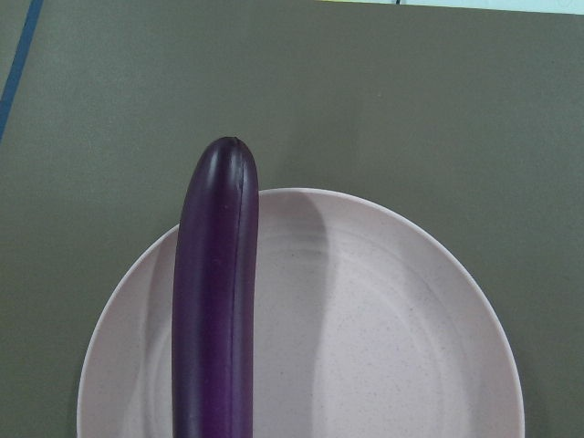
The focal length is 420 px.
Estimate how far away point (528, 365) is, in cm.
23.7
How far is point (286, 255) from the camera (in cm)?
25.9
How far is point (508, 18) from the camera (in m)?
0.284
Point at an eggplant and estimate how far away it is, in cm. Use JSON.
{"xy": [217, 228], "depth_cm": 19.7}
